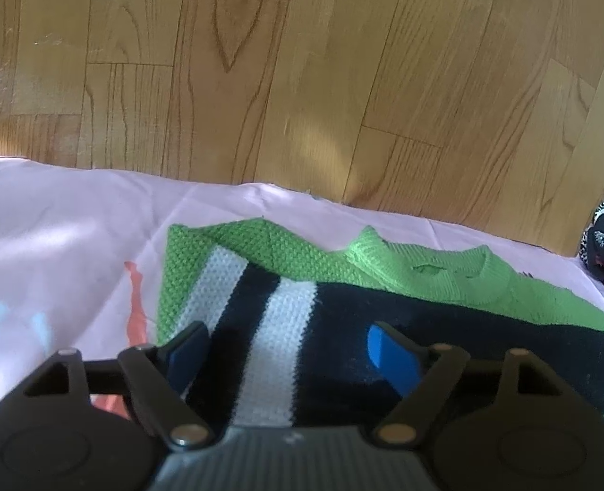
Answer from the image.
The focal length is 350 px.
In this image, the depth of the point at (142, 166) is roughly 301 millimetres.
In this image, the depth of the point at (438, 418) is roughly 64 millimetres.
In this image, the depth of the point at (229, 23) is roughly 248 millimetres.
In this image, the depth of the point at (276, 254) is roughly 202 millimetres.
